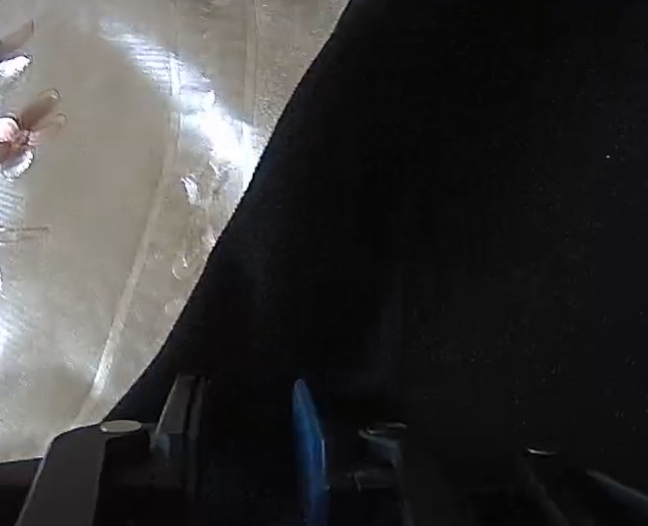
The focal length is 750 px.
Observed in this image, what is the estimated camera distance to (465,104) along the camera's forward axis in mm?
181

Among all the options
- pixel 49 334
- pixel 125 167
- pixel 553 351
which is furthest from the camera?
pixel 125 167

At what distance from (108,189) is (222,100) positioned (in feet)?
0.15

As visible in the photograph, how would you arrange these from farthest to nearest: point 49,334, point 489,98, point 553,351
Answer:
point 49,334, point 489,98, point 553,351

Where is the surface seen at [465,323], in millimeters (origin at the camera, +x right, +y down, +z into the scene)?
(31, 13, 160)

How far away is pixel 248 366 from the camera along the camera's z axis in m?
0.16

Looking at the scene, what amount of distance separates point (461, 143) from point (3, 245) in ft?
0.51

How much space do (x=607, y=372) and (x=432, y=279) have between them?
0.04 meters

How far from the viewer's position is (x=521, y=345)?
0.15 meters

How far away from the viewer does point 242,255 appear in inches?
6.52

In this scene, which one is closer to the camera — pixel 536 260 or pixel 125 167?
pixel 536 260

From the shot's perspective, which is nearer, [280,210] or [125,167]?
[280,210]

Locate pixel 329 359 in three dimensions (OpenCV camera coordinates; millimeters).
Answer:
(1, 21, 158)

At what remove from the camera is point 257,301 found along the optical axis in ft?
0.53

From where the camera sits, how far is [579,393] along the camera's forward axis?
0.484ft

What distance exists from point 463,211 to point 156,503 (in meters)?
0.10

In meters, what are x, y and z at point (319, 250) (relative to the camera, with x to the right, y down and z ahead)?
(-0.001, -0.003, 0.166)

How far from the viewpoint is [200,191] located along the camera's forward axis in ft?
0.71

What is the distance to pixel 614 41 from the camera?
7.19 inches

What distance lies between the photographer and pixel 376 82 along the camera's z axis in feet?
0.60

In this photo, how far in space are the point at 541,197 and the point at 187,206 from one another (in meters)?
0.10

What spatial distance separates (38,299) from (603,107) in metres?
0.17
